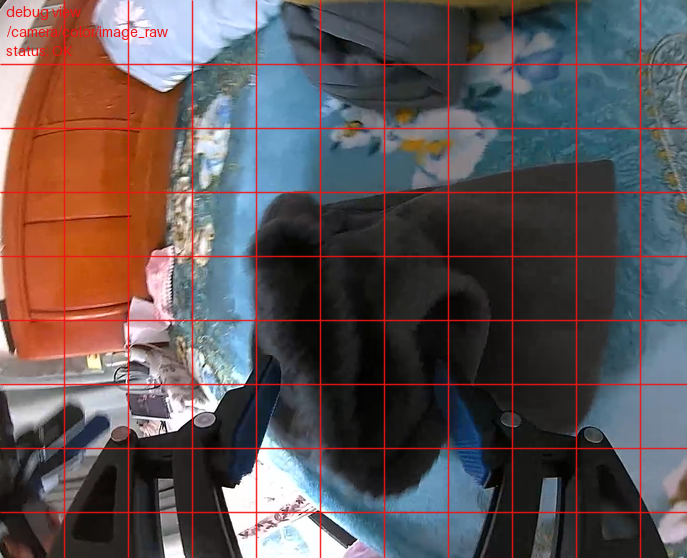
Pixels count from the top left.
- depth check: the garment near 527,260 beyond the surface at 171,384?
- no
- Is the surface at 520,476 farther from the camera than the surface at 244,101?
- no
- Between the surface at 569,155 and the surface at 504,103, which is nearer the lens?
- the surface at 569,155
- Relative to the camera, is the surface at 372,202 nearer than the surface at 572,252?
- no
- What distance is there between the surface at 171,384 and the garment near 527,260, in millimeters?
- 794mm
